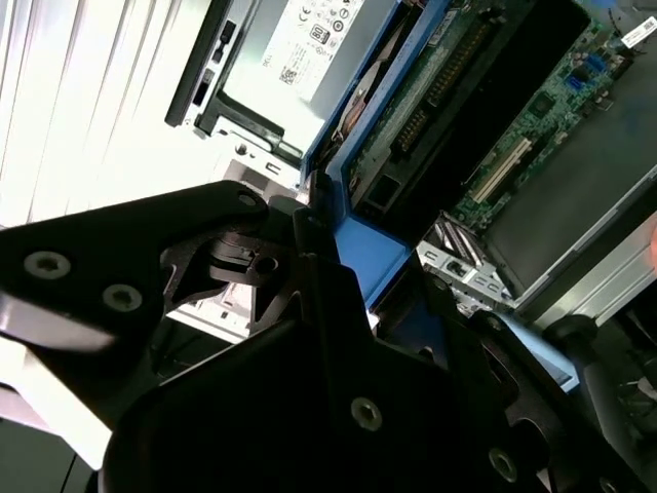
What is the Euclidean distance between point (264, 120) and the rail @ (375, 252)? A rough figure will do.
The distance of point (264, 120) from the rail @ (375, 252) is about 8 in.

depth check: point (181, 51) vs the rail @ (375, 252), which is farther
Of the pair point (181, 51) and the rail @ (375, 252), the one farther out is point (181, 51).

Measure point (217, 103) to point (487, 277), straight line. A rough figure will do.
In the real scene, point (217, 103) and point (487, 277) are separated by 10 in, point to point.

